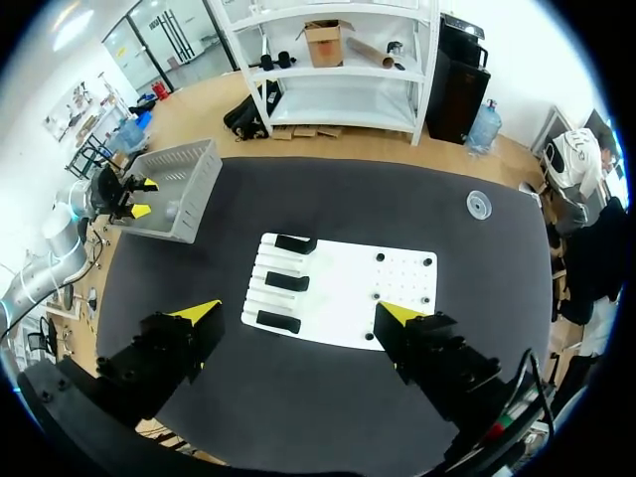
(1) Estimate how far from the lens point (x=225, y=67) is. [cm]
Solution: Point (x=225, y=67) appears at a camera distance of 241.4cm.
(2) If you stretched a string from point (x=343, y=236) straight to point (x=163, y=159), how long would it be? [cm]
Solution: The distance separating point (x=343, y=236) and point (x=163, y=159) is roughly 52.5cm.
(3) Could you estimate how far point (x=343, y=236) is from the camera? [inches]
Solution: The z-distance from the camera to point (x=343, y=236) is 13.5in.
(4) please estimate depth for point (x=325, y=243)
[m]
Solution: Relative to the camera, point (x=325, y=243) sits at a depth of 0.336m.
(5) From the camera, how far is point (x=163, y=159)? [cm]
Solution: The distance from the camera to point (x=163, y=159) is 47.0cm.
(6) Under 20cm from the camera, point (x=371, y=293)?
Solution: No.
